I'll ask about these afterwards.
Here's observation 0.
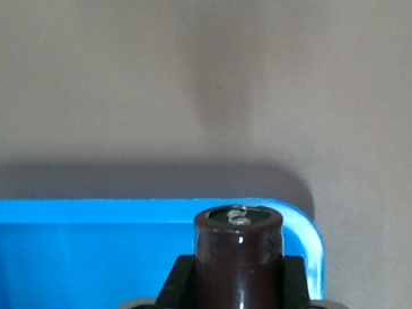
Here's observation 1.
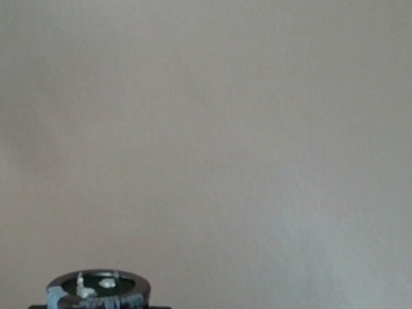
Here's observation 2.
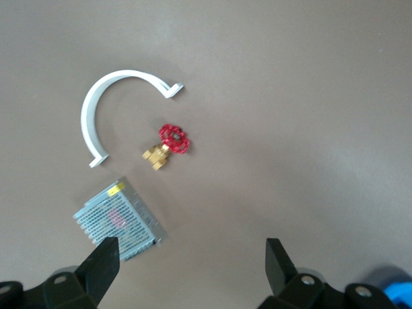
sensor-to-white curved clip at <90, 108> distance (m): 0.398
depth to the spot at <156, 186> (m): 0.428
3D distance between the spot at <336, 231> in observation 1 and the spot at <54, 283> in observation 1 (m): 0.198
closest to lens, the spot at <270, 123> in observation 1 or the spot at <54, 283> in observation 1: spot at <54, 283> in observation 1
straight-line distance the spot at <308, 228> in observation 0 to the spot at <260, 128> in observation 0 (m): 0.067
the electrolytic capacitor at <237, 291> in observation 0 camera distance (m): 0.137
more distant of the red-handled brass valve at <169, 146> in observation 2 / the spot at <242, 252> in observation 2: spot at <242, 252> in observation 2
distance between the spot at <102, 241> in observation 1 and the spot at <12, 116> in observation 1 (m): 0.089
